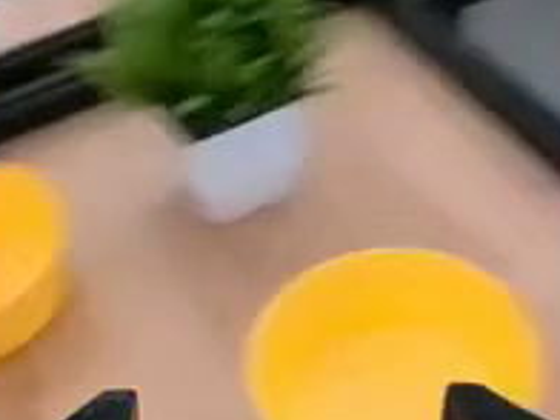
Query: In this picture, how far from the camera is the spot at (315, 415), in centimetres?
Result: 41.4 centimetres
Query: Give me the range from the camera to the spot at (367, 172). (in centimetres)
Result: 53.5 centimetres
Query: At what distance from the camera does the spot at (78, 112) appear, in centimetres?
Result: 60.8 centimetres
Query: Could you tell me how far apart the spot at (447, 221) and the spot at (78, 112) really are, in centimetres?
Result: 25.6 centimetres
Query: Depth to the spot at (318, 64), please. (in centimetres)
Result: 46.5 centimetres
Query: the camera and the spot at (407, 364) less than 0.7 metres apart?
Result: Yes
